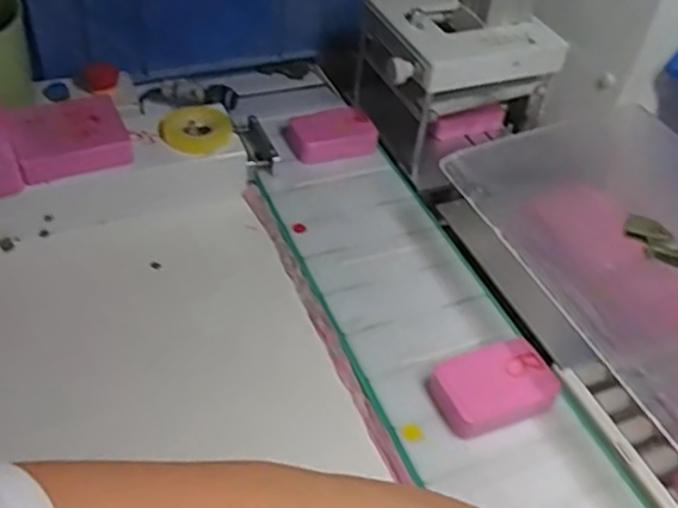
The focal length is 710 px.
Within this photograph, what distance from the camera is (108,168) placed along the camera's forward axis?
516 millimetres

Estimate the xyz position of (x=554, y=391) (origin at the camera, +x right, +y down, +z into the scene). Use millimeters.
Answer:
(134, 86, 440)

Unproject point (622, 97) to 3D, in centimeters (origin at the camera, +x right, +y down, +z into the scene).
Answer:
(22.8, -12.6, 56.9)

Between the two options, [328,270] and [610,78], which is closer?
[328,270]

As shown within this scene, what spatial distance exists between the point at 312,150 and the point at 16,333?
279 mm

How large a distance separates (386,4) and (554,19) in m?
0.143

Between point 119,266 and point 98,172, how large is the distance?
8.5 centimetres

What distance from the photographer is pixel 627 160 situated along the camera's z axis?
0.587 m

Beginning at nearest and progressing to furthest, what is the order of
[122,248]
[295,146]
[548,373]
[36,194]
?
1. [548,373]
2. [36,194]
3. [122,248]
4. [295,146]

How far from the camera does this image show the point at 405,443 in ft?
1.386

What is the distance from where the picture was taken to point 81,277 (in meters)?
0.557

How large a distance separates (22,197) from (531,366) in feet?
1.207

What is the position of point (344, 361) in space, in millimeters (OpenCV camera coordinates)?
(4, 72, 469)

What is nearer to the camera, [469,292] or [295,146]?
[469,292]

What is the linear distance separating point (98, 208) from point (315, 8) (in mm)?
330

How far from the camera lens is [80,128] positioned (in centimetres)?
52.5

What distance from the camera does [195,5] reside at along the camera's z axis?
64.9cm

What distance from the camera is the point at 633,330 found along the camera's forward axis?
51.9cm

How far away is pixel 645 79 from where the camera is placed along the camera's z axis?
0.554m

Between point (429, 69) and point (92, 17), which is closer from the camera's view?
point (429, 69)

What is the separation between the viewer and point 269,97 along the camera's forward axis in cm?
70.3

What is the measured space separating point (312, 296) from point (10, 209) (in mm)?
224

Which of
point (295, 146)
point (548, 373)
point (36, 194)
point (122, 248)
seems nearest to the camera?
point (548, 373)
